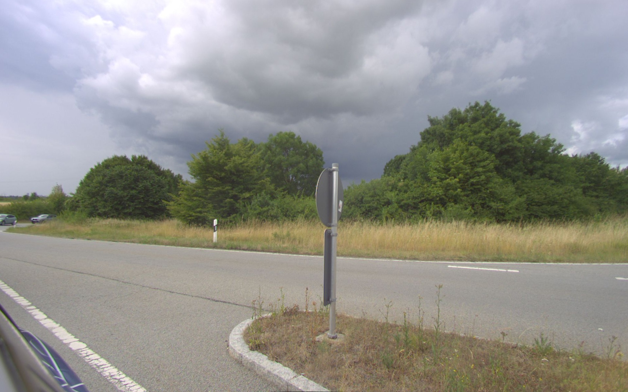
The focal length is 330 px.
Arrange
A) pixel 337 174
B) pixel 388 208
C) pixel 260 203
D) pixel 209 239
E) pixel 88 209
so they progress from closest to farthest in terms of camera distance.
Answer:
pixel 337 174, pixel 209 239, pixel 260 203, pixel 388 208, pixel 88 209

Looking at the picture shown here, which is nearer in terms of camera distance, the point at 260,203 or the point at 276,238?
the point at 276,238

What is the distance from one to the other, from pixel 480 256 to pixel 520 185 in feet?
55.1

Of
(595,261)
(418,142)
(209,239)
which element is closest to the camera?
(595,261)

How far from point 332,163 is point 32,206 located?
81.4 metres

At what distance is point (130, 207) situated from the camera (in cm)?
3276

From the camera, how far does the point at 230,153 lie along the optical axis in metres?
22.8

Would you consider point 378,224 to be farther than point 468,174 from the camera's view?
No

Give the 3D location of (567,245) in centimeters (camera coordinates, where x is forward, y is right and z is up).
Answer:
(1203, 954, -182)

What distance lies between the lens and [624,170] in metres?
31.1

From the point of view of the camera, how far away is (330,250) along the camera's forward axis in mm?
11945

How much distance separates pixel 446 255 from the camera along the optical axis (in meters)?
10.7

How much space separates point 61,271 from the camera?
7.29 meters

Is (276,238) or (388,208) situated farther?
(388,208)

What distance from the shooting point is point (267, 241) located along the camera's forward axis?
1416 centimetres

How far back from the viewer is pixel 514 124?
1015 inches

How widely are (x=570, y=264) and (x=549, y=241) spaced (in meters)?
5.05

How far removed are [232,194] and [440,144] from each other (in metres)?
17.4

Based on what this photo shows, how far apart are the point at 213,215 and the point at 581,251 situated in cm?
1831

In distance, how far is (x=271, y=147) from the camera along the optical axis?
30262mm

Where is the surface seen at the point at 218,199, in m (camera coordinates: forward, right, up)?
(22.06, -6.16, -0.28)

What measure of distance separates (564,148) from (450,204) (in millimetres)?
11218

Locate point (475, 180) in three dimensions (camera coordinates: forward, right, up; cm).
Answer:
(2202, 1124, 93)
